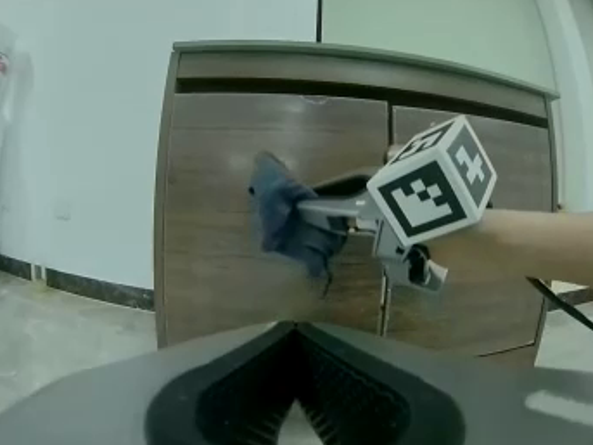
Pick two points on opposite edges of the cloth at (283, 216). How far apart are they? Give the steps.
Real size ≈ 12.8 cm
Edges: (249, 185), (329, 257)
Size in pixels = sqrt((329 - 249)^2 + (257 - 185)^2) = 108 px
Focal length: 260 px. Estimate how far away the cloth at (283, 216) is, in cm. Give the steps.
Distance from the camera = focal length * real size / size in pixels = 260 * 12.8 / 108 = 30.8 cm
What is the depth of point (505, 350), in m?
0.371
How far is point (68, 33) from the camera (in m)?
0.947
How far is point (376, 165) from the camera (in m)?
0.395
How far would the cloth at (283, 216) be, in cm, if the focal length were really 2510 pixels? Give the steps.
Distance from the camera = focal length * real size / size in pixels = 2510 * 12.8 / 108 = 297.5 cm
